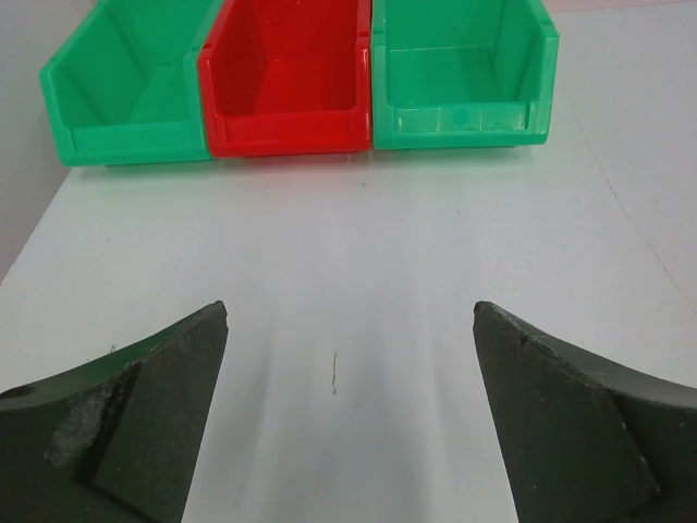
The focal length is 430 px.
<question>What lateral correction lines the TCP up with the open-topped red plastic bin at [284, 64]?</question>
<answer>0.06 m left.</answer>
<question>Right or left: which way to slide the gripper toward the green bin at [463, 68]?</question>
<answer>Right.</answer>
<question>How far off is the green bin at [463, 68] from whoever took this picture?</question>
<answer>0.39 m.</answer>
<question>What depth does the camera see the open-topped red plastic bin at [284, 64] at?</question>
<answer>0.41 m.</answer>
